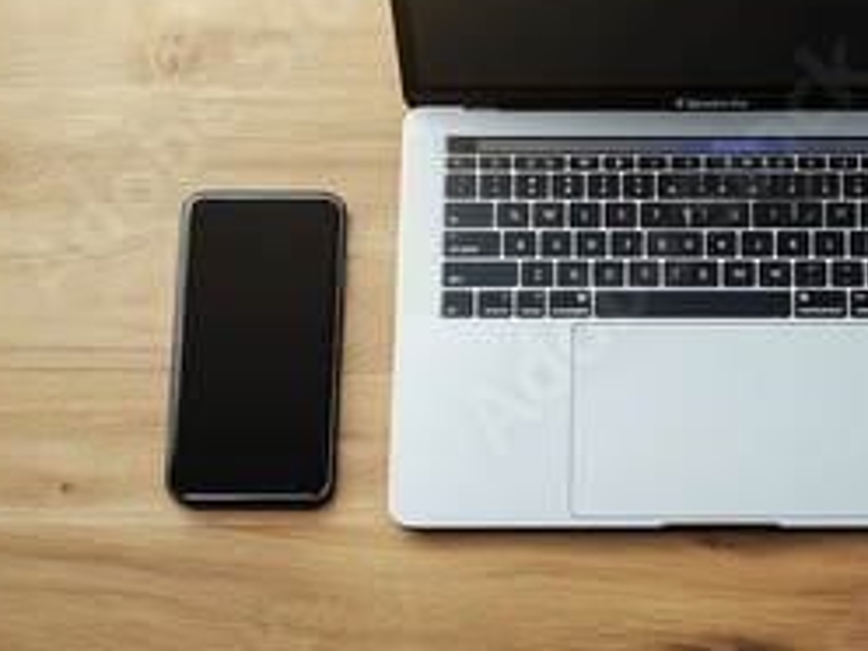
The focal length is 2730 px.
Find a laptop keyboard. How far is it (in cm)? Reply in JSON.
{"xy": [722, 229], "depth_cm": 128.0}
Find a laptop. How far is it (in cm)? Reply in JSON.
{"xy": [719, 138], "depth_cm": 128.9}
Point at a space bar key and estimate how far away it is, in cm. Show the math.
Pixel: (694, 302)
Edges: (596, 302), (789, 306)
Size in pixels = √((789 - 596)² + (306 - 302)²) = 193 px
Actual size ≈ 9.0 cm
Depth = focal length × actual size / size in pixels = 2730 × 9.0 / 193 = 127.3 cm
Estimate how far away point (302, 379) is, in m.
1.28
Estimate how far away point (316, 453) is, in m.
1.27
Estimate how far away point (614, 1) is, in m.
1.26
